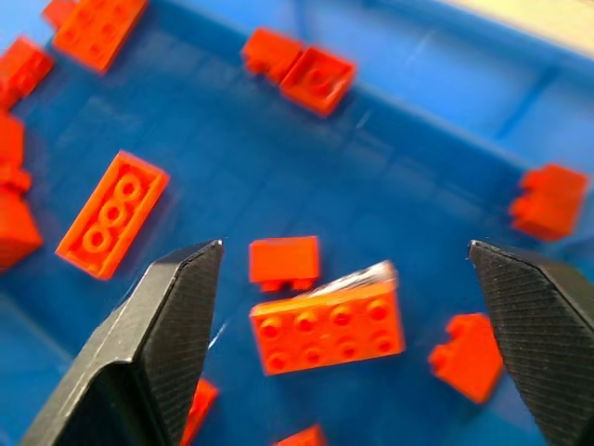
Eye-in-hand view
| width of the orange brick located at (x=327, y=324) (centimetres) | 2.7 |
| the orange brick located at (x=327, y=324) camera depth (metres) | 0.146 |
